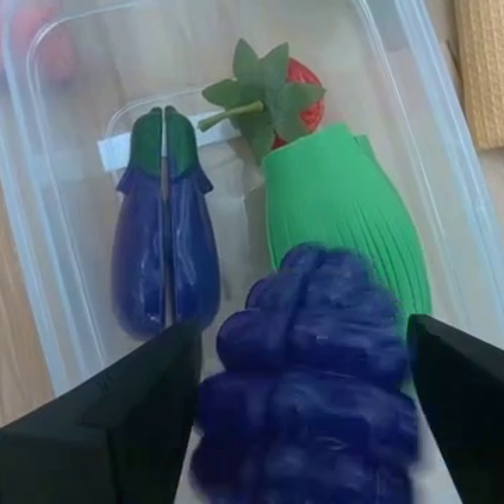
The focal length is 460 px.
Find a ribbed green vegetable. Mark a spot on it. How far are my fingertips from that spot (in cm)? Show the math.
Where the fingertips would meet: pixel (306, 334), depth ≈ 10.9 cm
Ribbed green vegetable: pixel (336, 207), depth ≈ 13.0 cm
Ahead = object depth - fingertip depth = 13.0 - 10.9 = 2.1 cm
Right of the fingertips ≈ 1.1 cm
Down from the fingertips ≈ -3.2 cm
Total distance = √(ahead² + right² + down²) = √(2.1² + 1.1² + (-3.2)²) = 4.0 cm
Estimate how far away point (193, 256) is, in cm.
13.2
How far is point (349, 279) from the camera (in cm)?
9.1
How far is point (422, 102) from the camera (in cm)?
18.8
